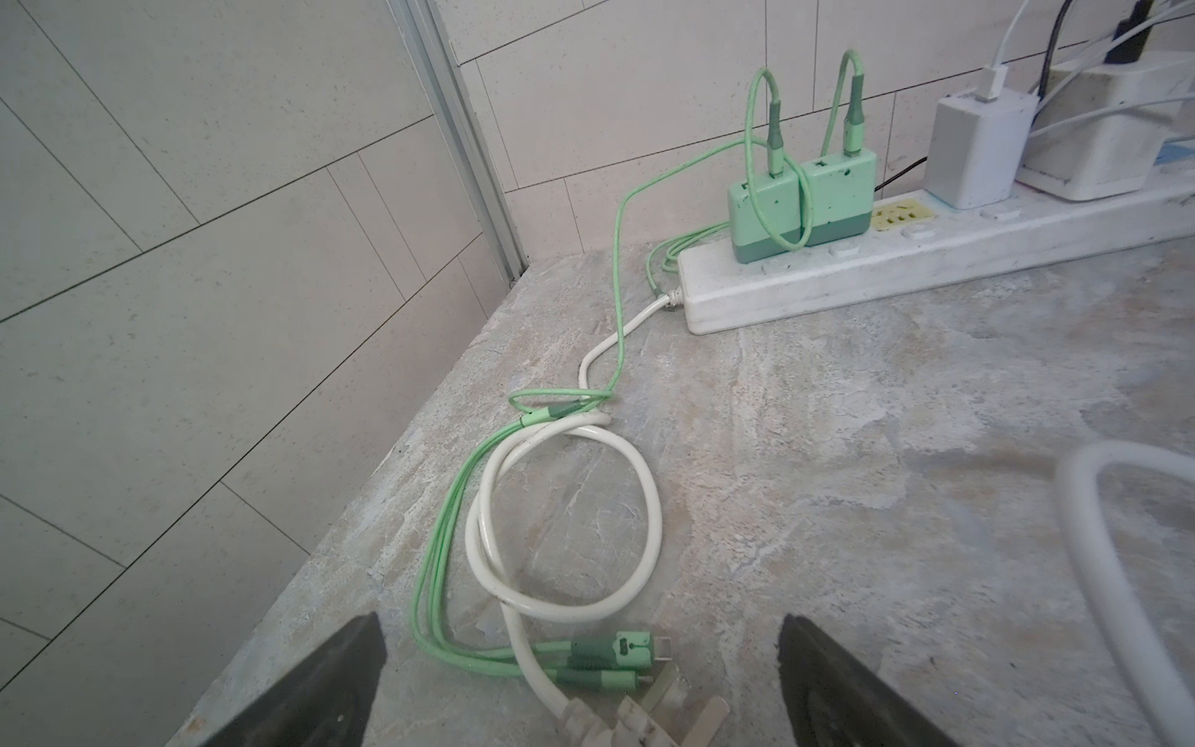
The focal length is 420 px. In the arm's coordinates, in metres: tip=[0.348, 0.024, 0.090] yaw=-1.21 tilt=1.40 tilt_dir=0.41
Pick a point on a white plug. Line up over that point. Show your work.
White plug: pixel (630, 724)
Spot straight below the gripper: (626, 729)
Gap right in the picture ≈ 0.001 m
Gap up in the picture ≈ 0.001 m
Picture right, in the arm's axes = (cos(yaw), sin(yaw)) = (cos(-1.21), sin(-1.21)) = (0.353, -0.936)
Picture up, in the arm's axes = (-sin(yaw), cos(yaw)) = (0.936, 0.353)
Move = gap right × picture right + gap up × picture up = 0.001 × (0.353, -0.936) + 0.001 × (0.936, 0.353) = (0.001, -0.001) m
New position = tip + move = (0.348, 0.024) + (0.001, -0.001) = (0.349, 0.023) m
Length of the move = √(0.001² + (-0.001)²) = 0.001 m
Lined up before moving (within 0.02 m)? 0.001 < 0.02, so yes
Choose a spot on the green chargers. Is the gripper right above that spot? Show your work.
Green chargers: pixel (801, 201)
Spot straight below the gripper: (626, 729)
Gap right in the picture ≈ 0.153 m
Gap up in the picture ≈ 0.241 m
Picture right, in the arm's axes = (cos(yaw), sin(yaw)) = (cos(-1.21), sin(-1.21)) = (0.353, -0.936)
Picture up, in the arm's axes = (-sin(yaw), cos(yaw)) = (0.936, 0.353)
Move = gap right × picture right + gap up × picture up = 0.153 × (0.353, -0.936) + 0.241 × (0.936, 0.353) = (0.280, -0.058) m
New position = tip + move = (0.348, 0.024) + (0.280, -0.058) = (0.628, -0.034) m
Length of the move = √(0.280² + (-0.058)²) = 0.286 m
Lined up (within 0.02 m)? 0.286 ≥ 0.02, so no
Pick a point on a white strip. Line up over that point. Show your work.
White strip: pixel (906, 271)
Spot straight below the gripper: (626, 729)
Gap right in the picture ≈ 0.199 m
Gap up in the picture ≈ 0.203 m
Picture right, in the arm's axes = (cos(yaw), sin(yaw)) = (cos(-1.21), sin(-1.21)) = (0.353, -0.936)
Picture up, in the arm's axes = (-sin(yaw), cos(yaw)) = (0.936, 0.353)
Move = gap right × picture right + gap up × picture up = 0.199 × (0.353, -0.936) + 0.203 × (0.936, 0.353) = (0.260, -0.115) m
New position = tip + move = (0.348, 0.024) + (0.260, -0.115) = (0.608, -0.091) m
Length of the move = √(0.260² + (-0.115)²) = 0.284 m
Lined up before moving (within 0.02 m)? 0.284 ≥ 0.02, so no
